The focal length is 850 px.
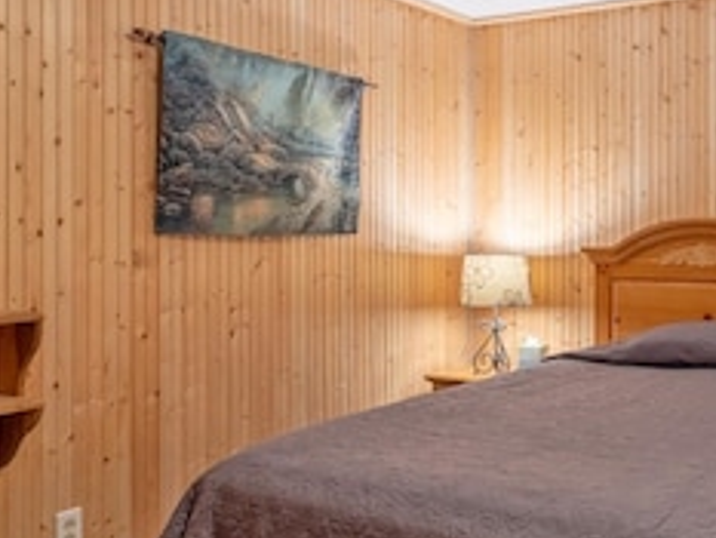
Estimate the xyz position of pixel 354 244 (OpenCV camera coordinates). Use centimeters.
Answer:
(2, -11, 377)

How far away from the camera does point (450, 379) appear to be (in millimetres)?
3834

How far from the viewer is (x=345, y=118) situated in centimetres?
365

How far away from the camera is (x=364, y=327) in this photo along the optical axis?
3.84 m

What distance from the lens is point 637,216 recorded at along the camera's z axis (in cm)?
368

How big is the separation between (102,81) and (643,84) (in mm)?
2144

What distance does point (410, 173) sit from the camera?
4.01 m

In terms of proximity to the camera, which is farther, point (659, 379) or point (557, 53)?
point (557, 53)

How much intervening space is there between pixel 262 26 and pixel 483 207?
1443mm

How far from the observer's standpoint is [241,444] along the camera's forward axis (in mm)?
3406

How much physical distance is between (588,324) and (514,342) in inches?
16.5

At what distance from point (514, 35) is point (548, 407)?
2.39 metres

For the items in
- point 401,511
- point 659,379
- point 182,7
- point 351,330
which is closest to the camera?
point 401,511

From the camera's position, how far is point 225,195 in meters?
3.26

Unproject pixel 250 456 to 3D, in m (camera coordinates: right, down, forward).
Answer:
(-0.21, 0.41, 2.04)

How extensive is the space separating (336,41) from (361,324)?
1.19 m

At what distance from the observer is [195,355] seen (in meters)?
3.24

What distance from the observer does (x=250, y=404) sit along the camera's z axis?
3.41 meters

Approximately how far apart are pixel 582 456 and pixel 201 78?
1986 mm

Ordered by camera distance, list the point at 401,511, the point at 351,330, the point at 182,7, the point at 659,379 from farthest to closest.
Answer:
the point at 351,330
the point at 182,7
the point at 659,379
the point at 401,511

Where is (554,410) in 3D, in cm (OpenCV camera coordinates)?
(54, 38, 227)

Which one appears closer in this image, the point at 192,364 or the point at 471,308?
the point at 192,364
